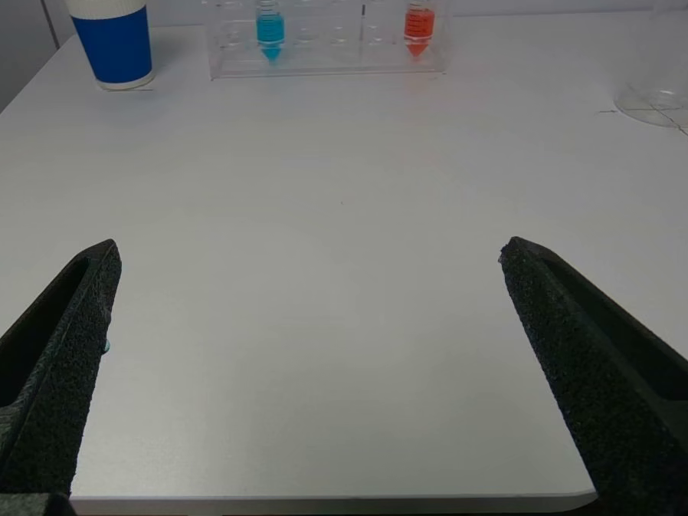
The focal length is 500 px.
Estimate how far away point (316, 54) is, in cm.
51.1
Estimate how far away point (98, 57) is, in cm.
47.7
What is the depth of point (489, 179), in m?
0.357
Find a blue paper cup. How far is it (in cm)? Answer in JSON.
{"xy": [122, 65], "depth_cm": 48.2}
